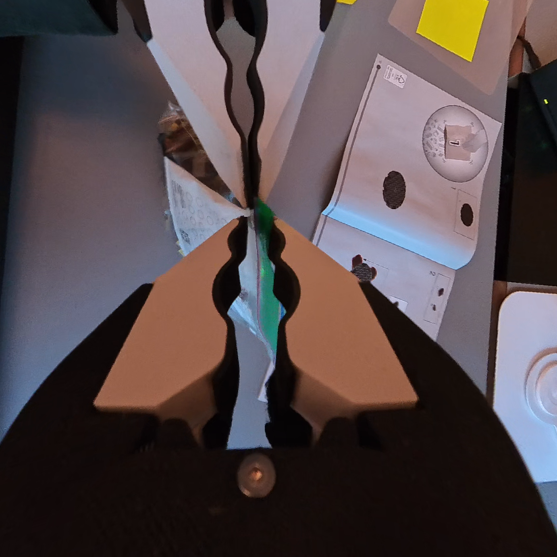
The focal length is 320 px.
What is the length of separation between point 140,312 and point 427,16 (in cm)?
45.2

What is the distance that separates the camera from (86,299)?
280 mm

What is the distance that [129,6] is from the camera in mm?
92

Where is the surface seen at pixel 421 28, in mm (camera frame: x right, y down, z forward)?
(158, -283, 347)

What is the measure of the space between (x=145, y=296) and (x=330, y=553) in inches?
2.72

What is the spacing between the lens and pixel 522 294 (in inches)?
16.15

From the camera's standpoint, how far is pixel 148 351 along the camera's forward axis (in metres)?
0.075

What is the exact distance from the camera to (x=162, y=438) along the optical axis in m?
0.060

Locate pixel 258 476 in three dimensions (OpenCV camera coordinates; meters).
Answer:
(-0.004, 0.031, 0.056)

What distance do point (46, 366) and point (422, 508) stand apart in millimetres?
319

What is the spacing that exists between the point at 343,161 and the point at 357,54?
11.9 centimetres

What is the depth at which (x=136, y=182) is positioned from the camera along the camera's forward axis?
0.925 ft

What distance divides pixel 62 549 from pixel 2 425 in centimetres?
31.7

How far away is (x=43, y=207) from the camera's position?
263 millimetres

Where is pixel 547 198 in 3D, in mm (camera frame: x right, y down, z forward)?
(330, -103, 415)

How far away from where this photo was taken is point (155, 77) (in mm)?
277

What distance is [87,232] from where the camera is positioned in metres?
0.275
